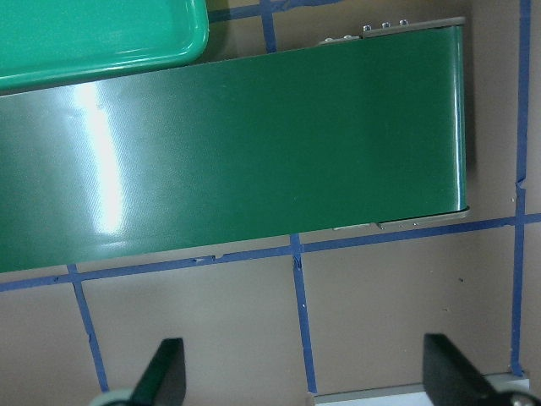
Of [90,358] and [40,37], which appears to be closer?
[40,37]

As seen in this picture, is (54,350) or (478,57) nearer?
(478,57)

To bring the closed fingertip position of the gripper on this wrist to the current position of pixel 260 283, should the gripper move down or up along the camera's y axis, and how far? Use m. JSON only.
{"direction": "down", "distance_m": 0.031}

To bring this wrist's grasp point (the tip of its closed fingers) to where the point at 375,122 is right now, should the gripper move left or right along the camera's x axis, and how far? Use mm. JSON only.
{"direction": "right", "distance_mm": 72}

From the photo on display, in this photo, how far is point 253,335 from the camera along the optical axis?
1.471 ft

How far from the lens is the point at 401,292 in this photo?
1.424 feet

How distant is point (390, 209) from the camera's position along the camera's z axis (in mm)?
333

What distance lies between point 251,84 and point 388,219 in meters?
0.160

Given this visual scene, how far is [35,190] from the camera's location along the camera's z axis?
1.095 feet

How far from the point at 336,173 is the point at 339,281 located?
15.2cm

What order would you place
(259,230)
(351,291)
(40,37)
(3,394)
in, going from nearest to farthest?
(259,230)
(40,37)
(351,291)
(3,394)

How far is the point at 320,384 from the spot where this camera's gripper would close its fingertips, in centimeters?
34.8

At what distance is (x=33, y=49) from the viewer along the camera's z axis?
0.365m

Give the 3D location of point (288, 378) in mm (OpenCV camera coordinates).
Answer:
(19, 207, 464)

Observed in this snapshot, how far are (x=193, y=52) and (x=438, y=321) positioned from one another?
0.382 m

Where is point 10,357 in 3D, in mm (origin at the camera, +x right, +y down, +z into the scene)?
(-306, 181, 456)

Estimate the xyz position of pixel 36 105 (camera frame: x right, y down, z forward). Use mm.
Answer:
(-190, -79, 316)

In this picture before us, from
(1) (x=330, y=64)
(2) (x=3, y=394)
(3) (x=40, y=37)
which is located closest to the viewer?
(1) (x=330, y=64)

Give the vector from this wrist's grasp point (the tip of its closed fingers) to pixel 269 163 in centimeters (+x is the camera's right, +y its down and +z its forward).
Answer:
(-1.4, -9.0, 16.6)

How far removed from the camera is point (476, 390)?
4.30 inches

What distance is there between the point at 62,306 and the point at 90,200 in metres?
0.175

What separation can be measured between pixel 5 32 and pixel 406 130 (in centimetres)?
37.2

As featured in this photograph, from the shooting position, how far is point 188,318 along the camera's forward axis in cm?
44.2

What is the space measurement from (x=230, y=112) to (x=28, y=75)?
192 mm

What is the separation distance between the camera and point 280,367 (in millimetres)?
460

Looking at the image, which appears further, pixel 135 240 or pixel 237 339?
pixel 237 339

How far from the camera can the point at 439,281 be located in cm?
43.1
